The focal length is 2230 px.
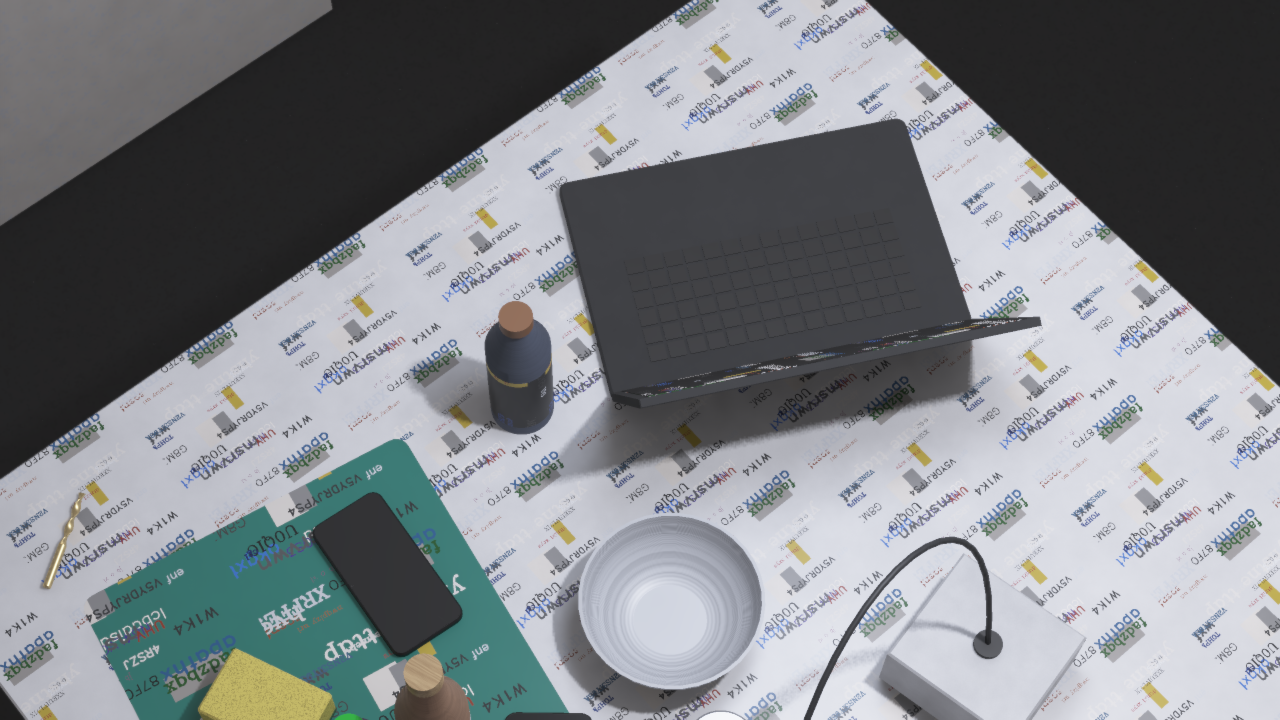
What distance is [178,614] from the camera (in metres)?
1.979

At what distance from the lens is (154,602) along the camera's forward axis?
198.3cm

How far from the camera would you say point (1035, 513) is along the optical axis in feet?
6.676

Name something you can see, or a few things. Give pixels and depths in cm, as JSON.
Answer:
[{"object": "phone", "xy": [387, 574], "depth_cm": 199.0}, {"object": "bottle", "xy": [519, 370], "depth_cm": 194.8}]

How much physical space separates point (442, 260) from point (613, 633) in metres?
0.415

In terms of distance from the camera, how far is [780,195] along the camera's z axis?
7.112 ft

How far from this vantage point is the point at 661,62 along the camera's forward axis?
224.9cm

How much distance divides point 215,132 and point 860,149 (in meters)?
1.332

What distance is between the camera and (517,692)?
195.1 cm

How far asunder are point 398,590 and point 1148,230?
1.567 metres

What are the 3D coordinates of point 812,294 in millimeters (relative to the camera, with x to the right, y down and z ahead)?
(164, -62, 2119)

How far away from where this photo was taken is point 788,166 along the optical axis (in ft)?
7.160

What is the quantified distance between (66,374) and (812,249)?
1320 millimetres

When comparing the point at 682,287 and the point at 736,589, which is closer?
the point at 736,589

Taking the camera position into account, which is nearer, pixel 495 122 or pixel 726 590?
pixel 726 590

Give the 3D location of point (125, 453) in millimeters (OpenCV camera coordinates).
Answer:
(-472, 86, 2048)

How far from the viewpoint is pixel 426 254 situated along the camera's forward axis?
2146 mm

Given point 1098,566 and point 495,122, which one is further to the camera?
point 495,122
